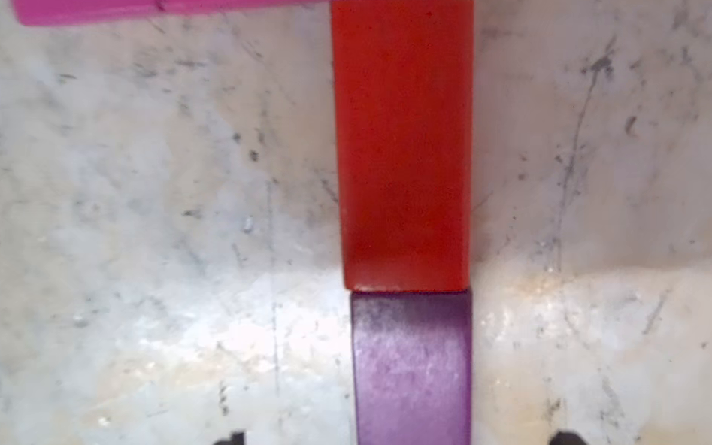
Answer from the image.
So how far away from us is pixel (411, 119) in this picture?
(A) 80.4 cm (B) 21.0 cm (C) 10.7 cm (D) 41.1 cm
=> (C) 10.7 cm
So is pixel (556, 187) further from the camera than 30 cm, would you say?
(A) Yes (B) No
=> (B) No
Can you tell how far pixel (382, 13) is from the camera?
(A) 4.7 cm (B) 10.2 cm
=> (B) 10.2 cm
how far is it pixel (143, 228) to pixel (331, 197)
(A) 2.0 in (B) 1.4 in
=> (A) 2.0 in
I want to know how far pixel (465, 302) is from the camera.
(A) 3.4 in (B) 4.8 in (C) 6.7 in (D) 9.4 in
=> (B) 4.8 in
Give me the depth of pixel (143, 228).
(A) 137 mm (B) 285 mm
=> (A) 137 mm
